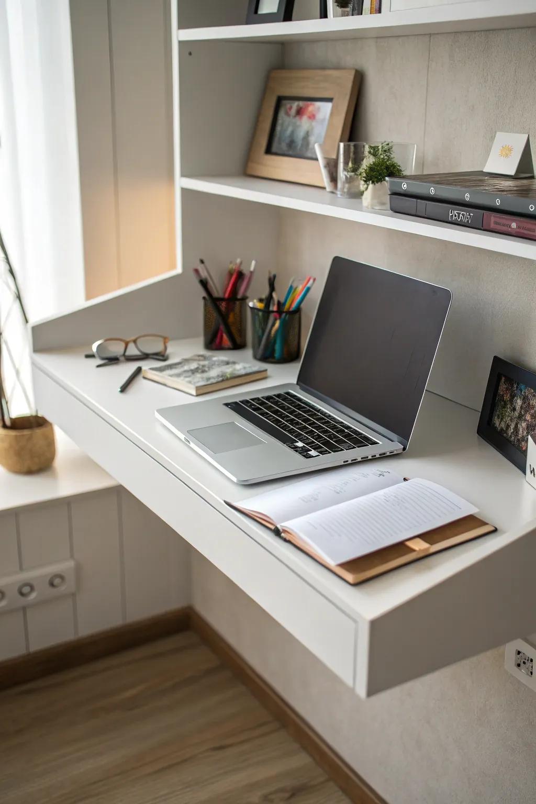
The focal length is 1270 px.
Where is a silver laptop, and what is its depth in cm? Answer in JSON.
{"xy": [330, 384], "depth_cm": 192.9}
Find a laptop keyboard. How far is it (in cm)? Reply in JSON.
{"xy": [300, 424], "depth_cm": 181.6}
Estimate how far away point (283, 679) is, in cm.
243.9
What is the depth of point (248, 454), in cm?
170.8
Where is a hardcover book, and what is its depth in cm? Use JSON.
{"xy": [203, 374], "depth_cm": 202.4}
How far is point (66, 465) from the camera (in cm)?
252.5
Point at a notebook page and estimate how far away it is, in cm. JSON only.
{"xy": [380, 520], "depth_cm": 151.8}
